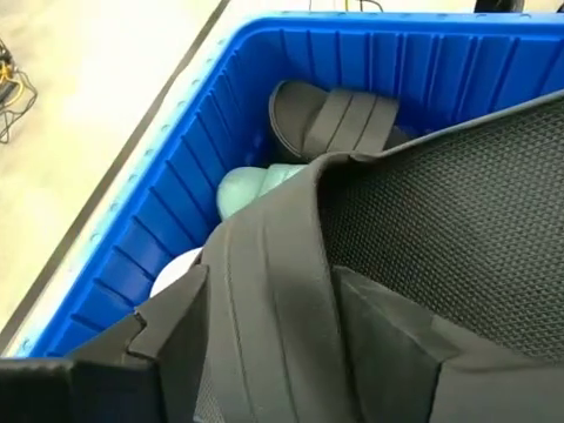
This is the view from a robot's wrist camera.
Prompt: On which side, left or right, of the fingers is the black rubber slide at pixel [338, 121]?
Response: Pretty sure it's right.

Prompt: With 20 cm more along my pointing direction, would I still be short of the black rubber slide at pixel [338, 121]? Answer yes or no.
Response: yes

